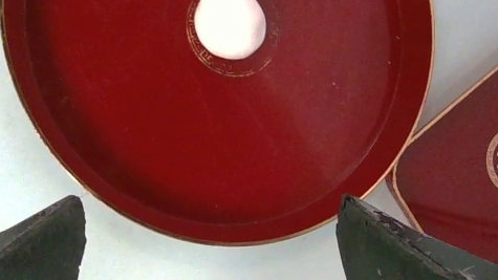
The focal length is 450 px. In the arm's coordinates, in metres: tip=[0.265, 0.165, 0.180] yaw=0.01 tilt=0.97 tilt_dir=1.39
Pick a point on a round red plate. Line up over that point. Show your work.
Round red plate: at (222, 147)
Where the gripper would land: (149, 192)
Gap right in the image ~ 0.051 m
Gap up in the image ~ 0.031 m
Image right, in the arm's axes = (cos(yaw), sin(yaw)) = (cos(0.01), sin(0.01)) = (1.000, 0.010)
Image up, in the arm's axes = (-sin(yaw), cos(yaw)) = (-0.010, 1.000)
Move = gap right * image right + gap up * image up = 0.051 * (1.000, 0.010) + 0.031 * (-0.010, 1.000) = (0.051, 0.032) m
Goal = tip + move = (0.265, 0.165) + (0.051, 0.032) = (0.316, 0.197) m
Length of the move = sqrt(0.051**2 + 0.032**2) = 0.060 m
Lined up before moving (within 0.02 m)? 0.060 >= 0.02, so no
